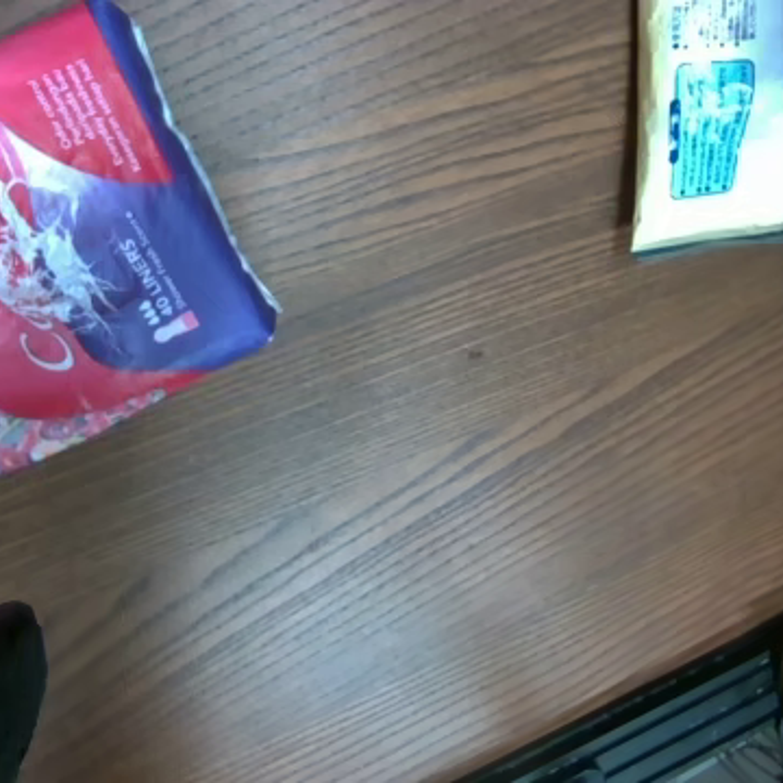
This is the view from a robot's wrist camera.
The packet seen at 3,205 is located twenty-one centimetres from the end effector's fingertips.
